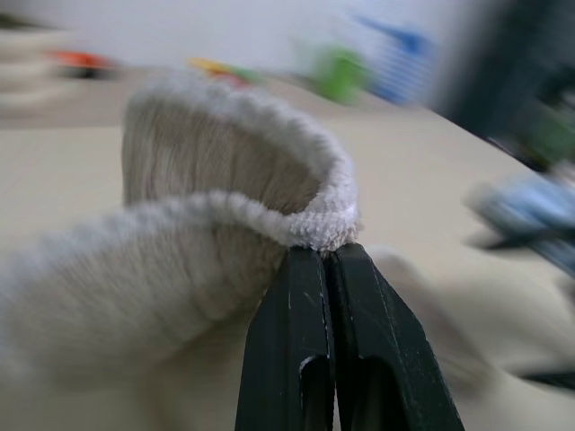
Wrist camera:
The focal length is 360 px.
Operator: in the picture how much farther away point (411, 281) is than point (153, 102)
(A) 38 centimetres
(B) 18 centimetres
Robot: B
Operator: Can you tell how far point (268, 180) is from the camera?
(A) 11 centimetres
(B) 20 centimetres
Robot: A
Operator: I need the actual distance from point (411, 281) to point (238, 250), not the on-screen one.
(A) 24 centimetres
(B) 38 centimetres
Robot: A
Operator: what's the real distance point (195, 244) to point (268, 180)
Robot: 3 centimetres.
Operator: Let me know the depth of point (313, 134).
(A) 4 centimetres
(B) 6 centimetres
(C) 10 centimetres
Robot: C
